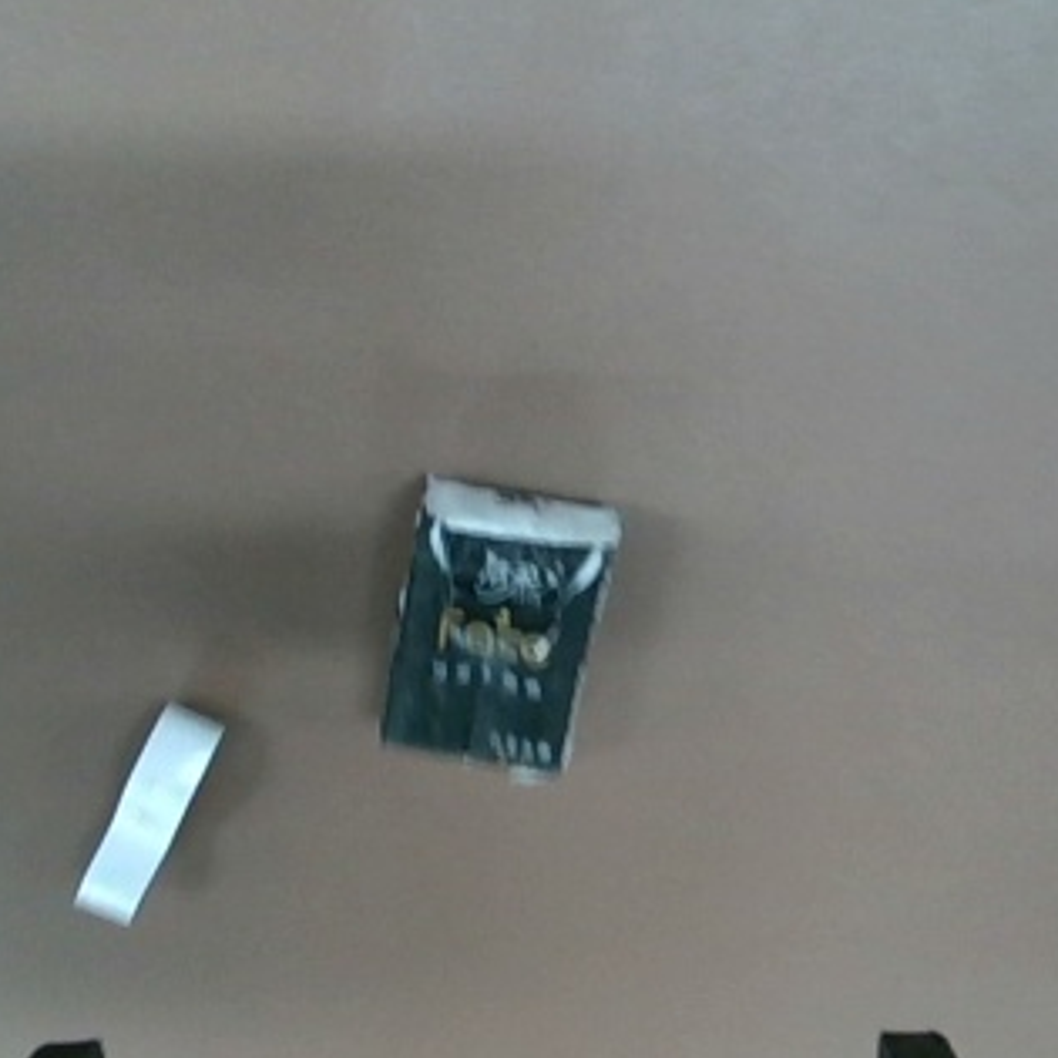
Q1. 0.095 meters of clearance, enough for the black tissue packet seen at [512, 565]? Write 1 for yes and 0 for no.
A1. 1

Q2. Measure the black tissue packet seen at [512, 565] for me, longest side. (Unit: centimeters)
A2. approximately 7.4 centimeters

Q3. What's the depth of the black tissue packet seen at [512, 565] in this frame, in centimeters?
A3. approximately 33.9 centimeters

